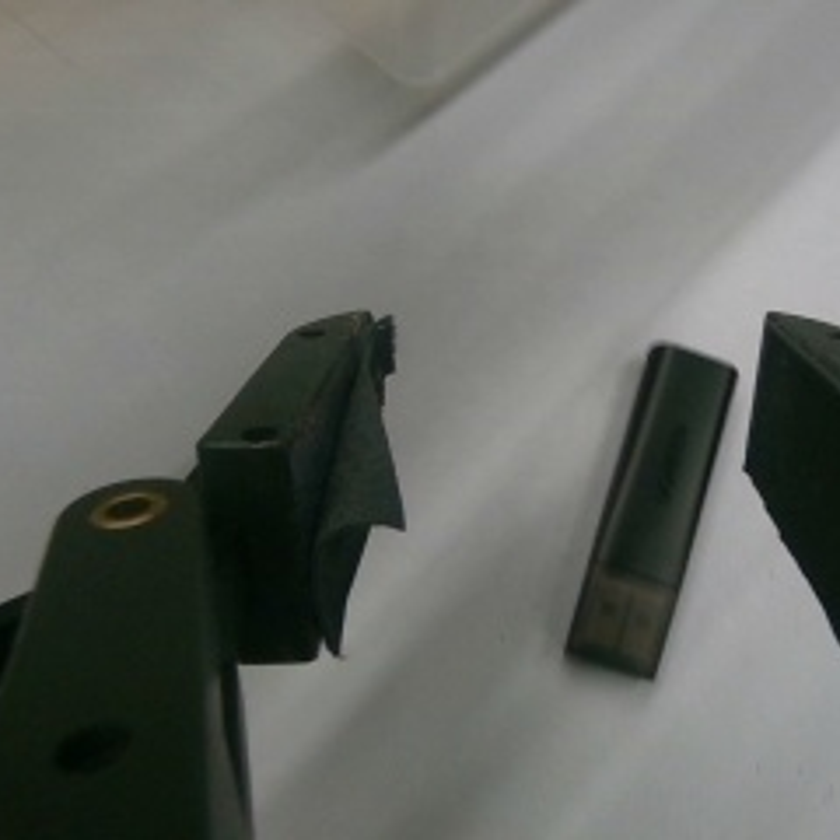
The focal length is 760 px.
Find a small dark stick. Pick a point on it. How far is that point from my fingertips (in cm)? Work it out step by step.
Where the fingertips would meet: at (565, 387), depth ~ 10.8 cm
Small dark stick: at (649, 509), depth ~ 13.8 cm
Forward = object depth - fingertip depth = 13.8 - 10.8 = 3.0 cm
Right of the fingertips ~ 1.7 cm
Down from the fingertips ~ 2.1 cm
Straight-line distance = sqrt(forward**2 + right**2 + down**2) = sqrt(3.0**2 + 1.7**2 + 2.1**2) = 4.0 cm
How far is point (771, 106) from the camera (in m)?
0.18
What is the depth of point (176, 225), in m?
0.15
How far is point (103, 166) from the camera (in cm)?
15.4
